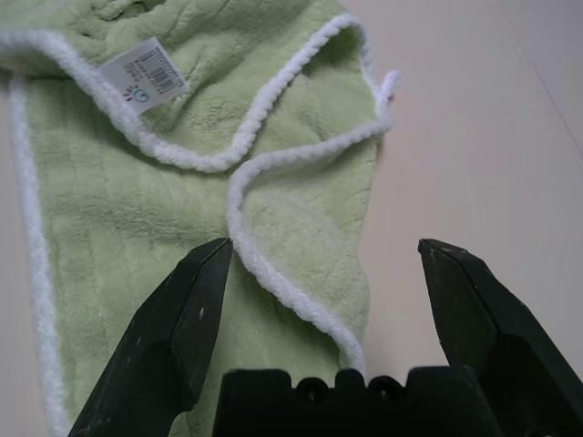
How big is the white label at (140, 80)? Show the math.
Actual size ~ 2.3 cm
Endpoints: (120, 93), (170, 61)
Size in pixels = sqrt((170 - 120)**2 + (93 - 61)**2) = 59 px
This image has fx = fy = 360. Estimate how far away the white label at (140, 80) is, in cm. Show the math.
Distance from the camera = focal length * actual size / size in pixels = 360 * 2.3 / 59 = 14.0 cm
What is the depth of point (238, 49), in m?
0.197
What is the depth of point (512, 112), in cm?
31.5
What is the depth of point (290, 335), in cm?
15.9
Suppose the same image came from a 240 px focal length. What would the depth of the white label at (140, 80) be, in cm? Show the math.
Distance from the camera = focal length * actual size / size in pixels = 240 * 2.3 / 59 = 9.4 cm
